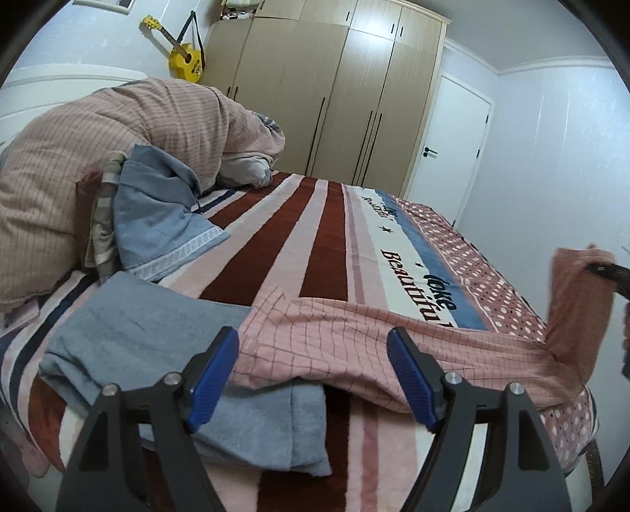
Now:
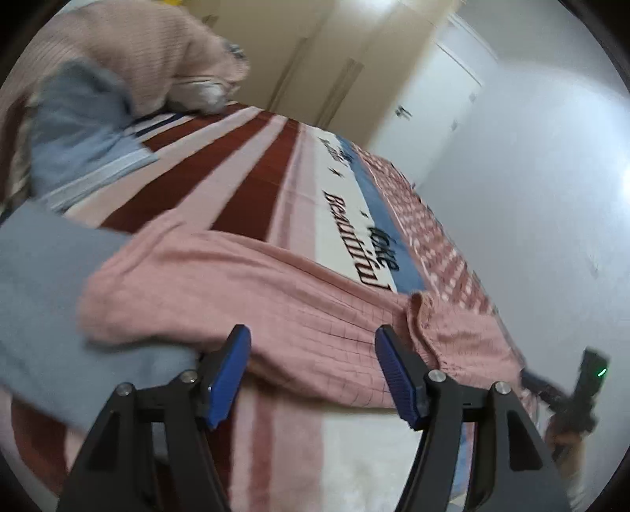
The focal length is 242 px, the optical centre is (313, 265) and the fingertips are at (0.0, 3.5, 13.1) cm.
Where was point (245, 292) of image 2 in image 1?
[346, 342]
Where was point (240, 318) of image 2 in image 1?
[350, 359]
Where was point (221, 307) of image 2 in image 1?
[333, 353]
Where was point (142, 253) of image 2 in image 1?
[263, 319]
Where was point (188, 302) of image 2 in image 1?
[309, 353]
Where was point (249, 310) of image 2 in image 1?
[353, 354]
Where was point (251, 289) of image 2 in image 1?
[349, 339]
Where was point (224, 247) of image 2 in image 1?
[320, 309]
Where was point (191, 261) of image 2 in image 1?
[298, 322]
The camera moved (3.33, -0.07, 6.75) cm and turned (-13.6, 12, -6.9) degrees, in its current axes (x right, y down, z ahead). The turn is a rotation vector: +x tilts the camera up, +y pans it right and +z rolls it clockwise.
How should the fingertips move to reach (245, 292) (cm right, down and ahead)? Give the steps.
Match in image 1: (346, 342)
Lens distortion: small
With the camera's turn undone = (346, 342) rotated by (13.6, -12, 6.9) degrees = (289, 282)
Parallax in x = 289 - 245 = 44 px
Pixels from centre = 289 - 313 = -24 px
Depth = (focal length * move right - pixels from centre * move ahead) / parallax = (242 * 3.33 - (-24) * 6.75) / 44 = (805.86 - (-162)) / 44 = 967.86 / 44 = 22.0 cm
Right of the camera: about -6.3 cm
Down from the camera: about 2.6 cm
Offset = (right, down, depth) - fingertips = (-6.3, 2.6, 22.0) - (0.0, 3.5, 13.1) = (-6.3, -0.9, 8.9) cm
Is that point where the fingertips would close? no
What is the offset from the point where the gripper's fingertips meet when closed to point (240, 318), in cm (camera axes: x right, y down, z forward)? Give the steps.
Match in image 1: (350, 359)
Lens distortion: too large to triangulate
Depth by eye: about 17.2 cm
Right of the camera: about -5.5 cm
Down from the camera: about 4.0 cm
Offset = (right, down, depth) - fingertips = (-5.5, 4.0, 17.2) - (0.0, 3.5, 13.1) = (-5.5, 0.5, 4.1) cm
Is that point where the fingertips would close? no
